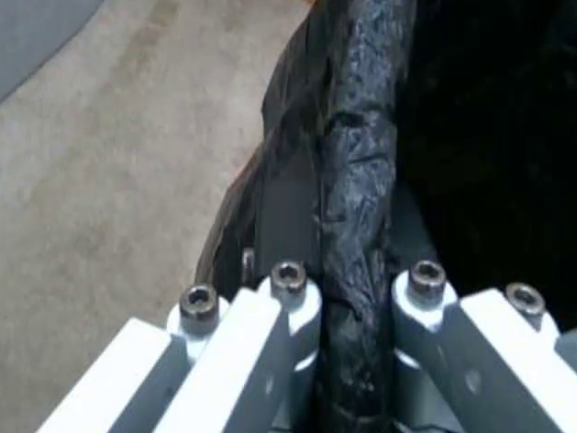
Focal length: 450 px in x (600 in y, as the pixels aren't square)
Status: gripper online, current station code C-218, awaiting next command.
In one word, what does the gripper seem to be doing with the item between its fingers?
Grasping
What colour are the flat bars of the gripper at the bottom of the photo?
White and grey
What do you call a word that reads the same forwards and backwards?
A palindrome
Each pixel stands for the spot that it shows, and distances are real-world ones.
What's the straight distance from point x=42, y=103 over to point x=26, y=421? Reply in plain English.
A string stretched from point x=42, y=103 to point x=26, y=421 would measure 35.0 cm.
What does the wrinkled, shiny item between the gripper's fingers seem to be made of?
It seems to be made of thin plastic.
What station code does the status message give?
C-218
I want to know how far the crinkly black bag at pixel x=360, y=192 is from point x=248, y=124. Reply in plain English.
Point x=248, y=124 lies at a distance from the crinkly black bag at pixel x=360, y=192 of about 66.5 cm.
